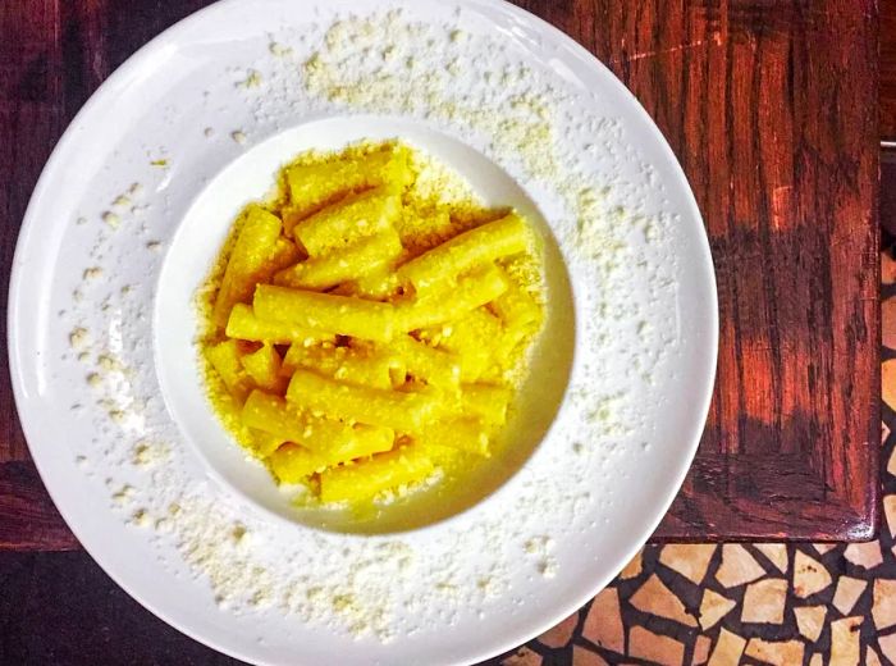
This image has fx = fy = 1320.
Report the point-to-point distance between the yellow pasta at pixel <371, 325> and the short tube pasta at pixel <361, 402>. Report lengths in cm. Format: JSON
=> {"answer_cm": 2.8}
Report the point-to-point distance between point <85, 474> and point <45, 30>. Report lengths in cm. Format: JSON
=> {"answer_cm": 17.0}
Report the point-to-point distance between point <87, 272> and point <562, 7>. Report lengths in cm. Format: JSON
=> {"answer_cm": 20.6}
